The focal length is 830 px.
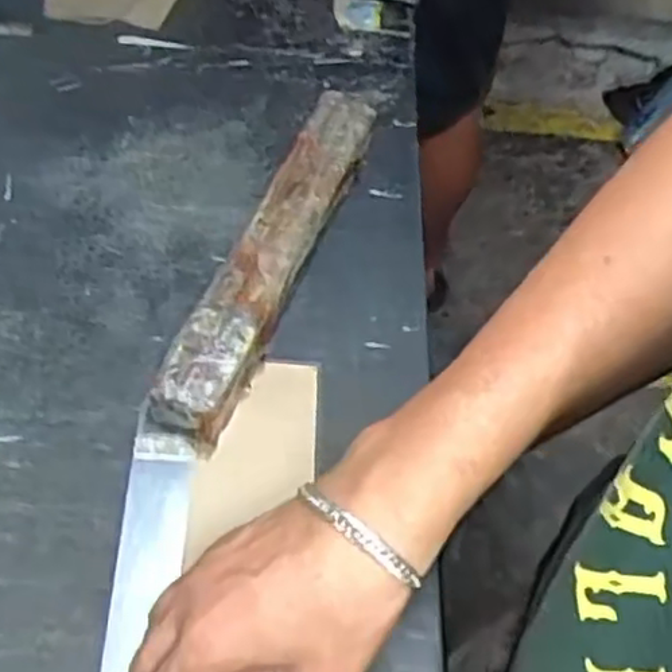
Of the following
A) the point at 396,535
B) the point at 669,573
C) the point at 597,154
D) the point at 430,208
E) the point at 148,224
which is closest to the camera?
the point at 669,573

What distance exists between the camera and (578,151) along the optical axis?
1994 mm

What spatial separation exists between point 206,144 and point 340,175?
0.389ft

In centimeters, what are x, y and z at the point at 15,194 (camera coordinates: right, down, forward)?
(-20.9, -9.2, 54.6)

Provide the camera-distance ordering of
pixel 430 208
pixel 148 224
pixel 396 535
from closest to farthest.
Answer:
1. pixel 396 535
2. pixel 148 224
3. pixel 430 208

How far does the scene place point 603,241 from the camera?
333mm

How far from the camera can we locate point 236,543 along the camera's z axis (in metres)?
0.338

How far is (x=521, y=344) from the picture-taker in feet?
1.071

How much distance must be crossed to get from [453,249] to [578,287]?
4.558 feet

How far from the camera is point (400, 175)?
0.580 meters

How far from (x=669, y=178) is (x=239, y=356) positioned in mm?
228

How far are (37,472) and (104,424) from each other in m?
0.042

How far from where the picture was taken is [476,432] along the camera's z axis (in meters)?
0.312

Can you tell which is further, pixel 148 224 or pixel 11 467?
pixel 148 224

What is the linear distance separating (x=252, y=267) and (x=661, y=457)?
294mm

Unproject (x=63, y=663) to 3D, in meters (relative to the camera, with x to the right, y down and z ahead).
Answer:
(-0.125, 0.150, 0.378)

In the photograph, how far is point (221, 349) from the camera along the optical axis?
44.4cm

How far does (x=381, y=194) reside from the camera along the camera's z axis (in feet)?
1.862

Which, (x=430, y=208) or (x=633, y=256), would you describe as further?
(x=430, y=208)

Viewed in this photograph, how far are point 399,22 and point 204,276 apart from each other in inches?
13.12

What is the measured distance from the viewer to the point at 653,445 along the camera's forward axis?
0.232 m

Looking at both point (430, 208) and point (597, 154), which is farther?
point (597, 154)

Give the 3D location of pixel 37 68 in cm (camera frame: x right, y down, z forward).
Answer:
(-22.2, -19.9, 62.5)
